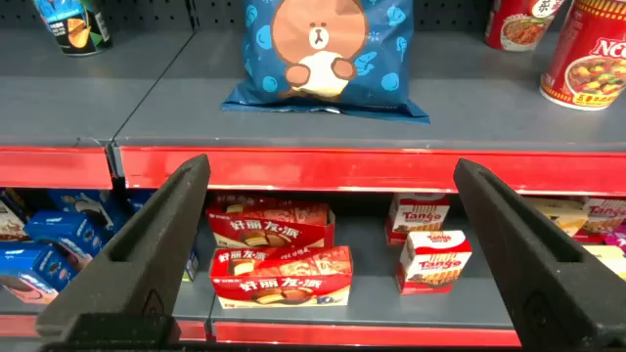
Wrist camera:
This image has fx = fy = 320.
camera distance: the surface at column 540, row 309 less than the surface at column 551, row 100?
Yes
Say the depth of the surface at column 413, row 227.
The distance between the lens and the surface at column 413, row 227 is 656 millimetres.
If I'm looking through this camera, how far away is the surface at column 75, row 54?
Looking through the camera, the surface at column 75, row 54 is about 437 millimetres away.
Could you tell me how far apart the surface at column 540, row 309 and the surface at column 413, row 227 really are?
As the crow flies, the surface at column 540, row 309 to the surface at column 413, row 227 is 601 millimetres.
The surface at column 525, row 67 is how far from the surface at column 574, row 122?
The vector from the surface at column 574, row 122 to the surface at column 525, row 67 has a length of 129 millimetres.
